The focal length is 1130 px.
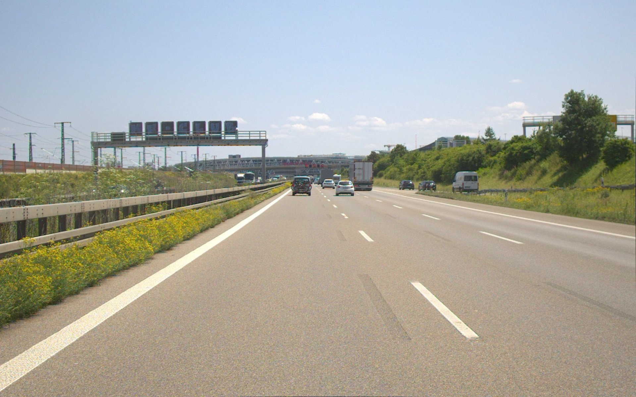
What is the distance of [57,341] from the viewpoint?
413 inches

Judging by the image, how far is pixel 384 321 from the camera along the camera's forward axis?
12314 millimetres

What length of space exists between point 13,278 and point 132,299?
2342 mm

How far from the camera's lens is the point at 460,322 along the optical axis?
1217 cm

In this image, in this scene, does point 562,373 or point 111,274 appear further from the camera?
point 111,274

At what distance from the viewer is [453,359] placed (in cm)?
967

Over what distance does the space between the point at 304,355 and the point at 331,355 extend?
0.75ft

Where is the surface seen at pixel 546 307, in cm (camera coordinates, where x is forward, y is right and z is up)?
(1374, 279, -136)

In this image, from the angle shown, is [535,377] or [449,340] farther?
[449,340]

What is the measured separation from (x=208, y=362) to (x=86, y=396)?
5.41ft

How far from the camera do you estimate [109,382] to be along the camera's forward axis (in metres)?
8.43

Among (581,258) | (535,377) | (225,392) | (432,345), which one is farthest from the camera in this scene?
(581,258)

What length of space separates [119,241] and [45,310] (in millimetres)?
5859

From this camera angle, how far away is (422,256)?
22629mm

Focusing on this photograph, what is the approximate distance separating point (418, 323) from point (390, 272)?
6533mm

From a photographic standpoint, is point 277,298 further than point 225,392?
Yes

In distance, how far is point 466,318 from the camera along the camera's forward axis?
41.1ft

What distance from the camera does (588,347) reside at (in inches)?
411

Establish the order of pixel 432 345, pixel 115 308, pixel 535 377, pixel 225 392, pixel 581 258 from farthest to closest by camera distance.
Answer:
pixel 581 258 → pixel 115 308 → pixel 432 345 → pixel 535 377 → pixel 225 392

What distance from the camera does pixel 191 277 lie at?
17.4 meters

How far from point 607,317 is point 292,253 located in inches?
437

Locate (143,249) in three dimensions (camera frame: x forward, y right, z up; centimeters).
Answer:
(1903, -289, -92)

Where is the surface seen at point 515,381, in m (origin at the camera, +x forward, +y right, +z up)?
(8.65, 1.52, -1.42)
